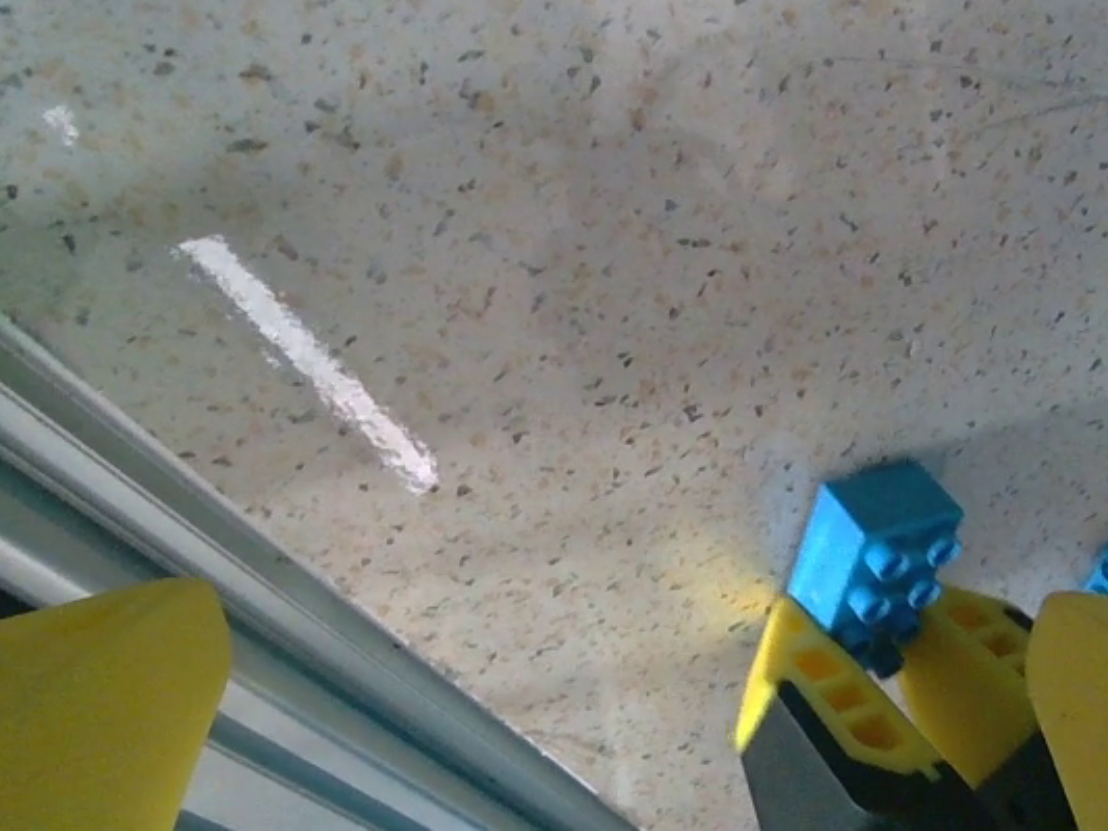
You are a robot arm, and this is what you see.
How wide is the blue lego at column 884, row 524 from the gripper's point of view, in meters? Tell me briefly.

Roughly 0.042 metres.

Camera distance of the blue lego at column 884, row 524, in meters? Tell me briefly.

0.200 metres.

